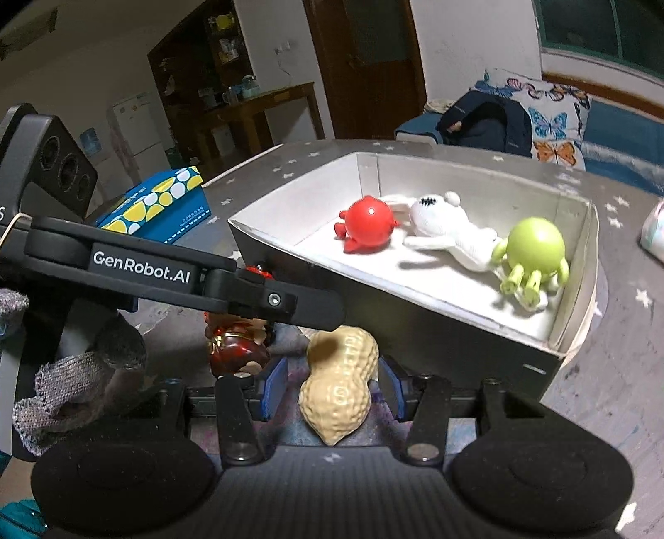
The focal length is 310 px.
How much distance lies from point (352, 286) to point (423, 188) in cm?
19.8

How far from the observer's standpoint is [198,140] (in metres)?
2.213

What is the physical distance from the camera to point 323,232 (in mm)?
351

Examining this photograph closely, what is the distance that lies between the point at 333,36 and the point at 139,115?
296.8 cm

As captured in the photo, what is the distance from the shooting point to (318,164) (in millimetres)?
573

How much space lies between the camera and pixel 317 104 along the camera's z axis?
2296 mm

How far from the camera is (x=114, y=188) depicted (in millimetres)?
3457

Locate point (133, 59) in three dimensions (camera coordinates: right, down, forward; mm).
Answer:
(-2924, -3338, 2833)

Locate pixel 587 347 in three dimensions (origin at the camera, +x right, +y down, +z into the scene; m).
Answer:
(0.191, 0.045, 0.168)

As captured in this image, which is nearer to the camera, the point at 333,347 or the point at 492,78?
the point at 333,347

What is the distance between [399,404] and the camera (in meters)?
0.095

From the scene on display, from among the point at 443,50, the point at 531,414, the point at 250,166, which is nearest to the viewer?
the point at 531,414

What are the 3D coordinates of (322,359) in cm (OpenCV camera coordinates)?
(-0.6, 4.2, 17.5)

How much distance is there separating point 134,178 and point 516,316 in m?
4.745

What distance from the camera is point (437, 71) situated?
1.557 m

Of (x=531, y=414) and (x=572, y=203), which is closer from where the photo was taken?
(x=531, y=414)

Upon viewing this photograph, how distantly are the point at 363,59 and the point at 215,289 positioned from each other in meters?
2.651

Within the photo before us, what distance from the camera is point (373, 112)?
2.254 m

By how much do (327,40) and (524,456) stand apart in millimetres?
2682

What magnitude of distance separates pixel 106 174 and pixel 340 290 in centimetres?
476.8

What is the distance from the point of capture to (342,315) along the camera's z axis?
0.153m

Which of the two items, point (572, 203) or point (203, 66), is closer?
point (572, 203)

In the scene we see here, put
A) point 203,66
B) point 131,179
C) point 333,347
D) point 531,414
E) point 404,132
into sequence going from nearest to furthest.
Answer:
point 531,414
point 333,347
point 404,132
point 203,66
point 131,179
